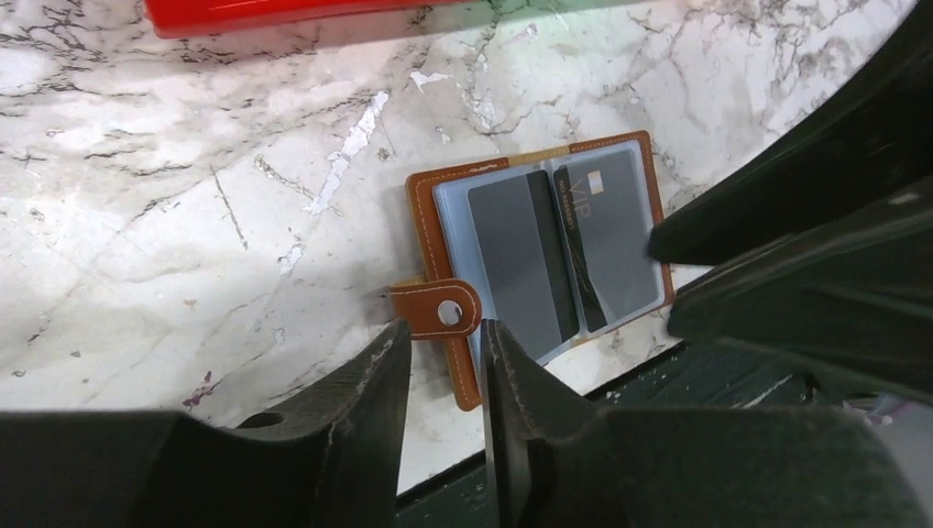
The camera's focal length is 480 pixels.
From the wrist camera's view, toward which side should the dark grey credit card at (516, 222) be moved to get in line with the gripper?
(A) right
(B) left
B
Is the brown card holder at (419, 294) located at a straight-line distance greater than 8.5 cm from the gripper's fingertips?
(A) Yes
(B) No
B
